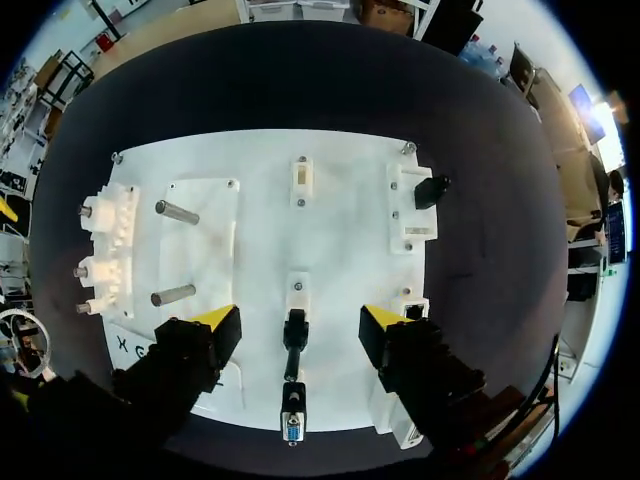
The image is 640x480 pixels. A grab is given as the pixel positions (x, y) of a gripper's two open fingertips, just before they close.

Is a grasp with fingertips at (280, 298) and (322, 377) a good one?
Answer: Yes

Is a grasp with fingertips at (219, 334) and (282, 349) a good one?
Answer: No

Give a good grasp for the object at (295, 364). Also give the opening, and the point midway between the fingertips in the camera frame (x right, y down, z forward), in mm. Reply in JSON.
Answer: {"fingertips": [[264, 332], [326, 335]], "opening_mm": 31, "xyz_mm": [-6, 50, 97]}

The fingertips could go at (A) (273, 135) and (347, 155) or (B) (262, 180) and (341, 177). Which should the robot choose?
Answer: B

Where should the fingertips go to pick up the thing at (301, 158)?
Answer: [[277, 176], [329, 181]]

